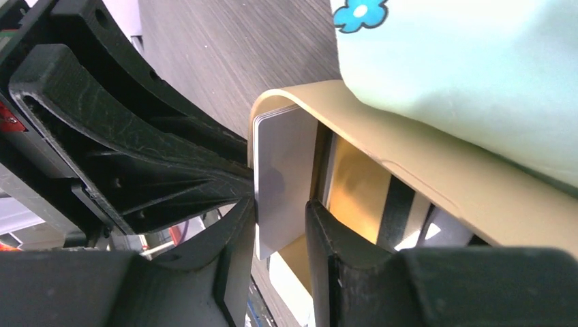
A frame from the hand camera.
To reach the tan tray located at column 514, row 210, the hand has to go right.
